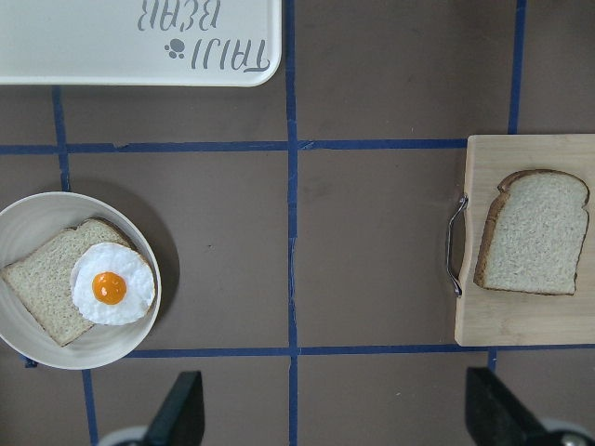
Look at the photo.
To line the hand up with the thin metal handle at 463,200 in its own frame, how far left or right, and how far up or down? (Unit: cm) right 16.5 centimeters, up 4.8 centimeters
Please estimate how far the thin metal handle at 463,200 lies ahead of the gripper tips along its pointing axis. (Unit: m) 0.318 meters
